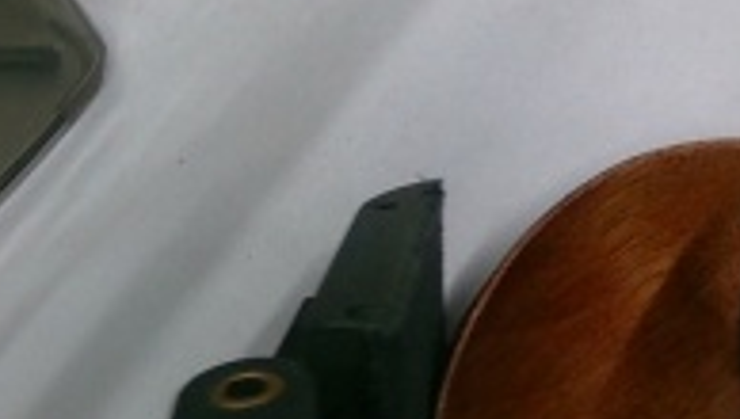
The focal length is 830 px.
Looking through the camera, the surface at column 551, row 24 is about 132 mm away.
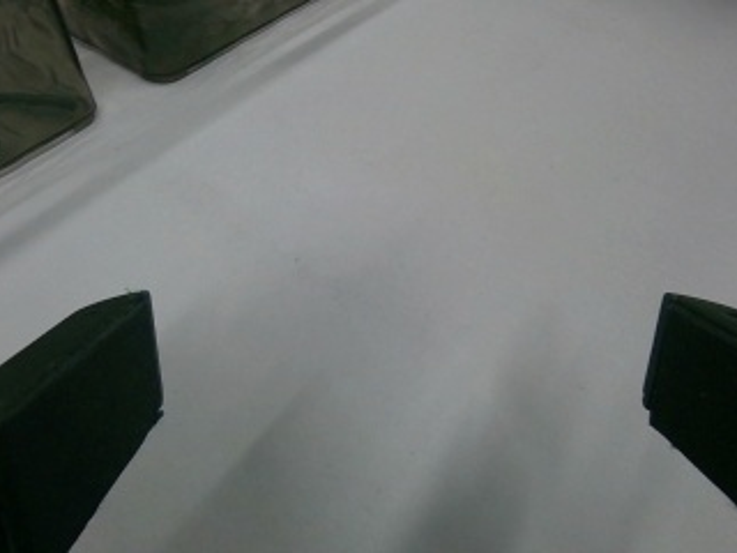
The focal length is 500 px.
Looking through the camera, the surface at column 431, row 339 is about 143 mm away.
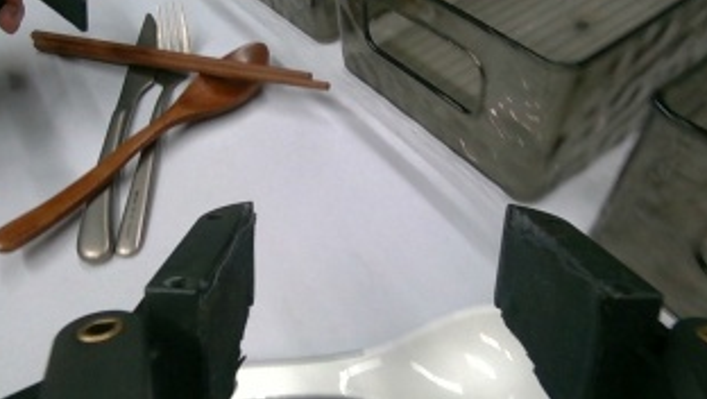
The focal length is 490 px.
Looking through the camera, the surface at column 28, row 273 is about 233 mm away.
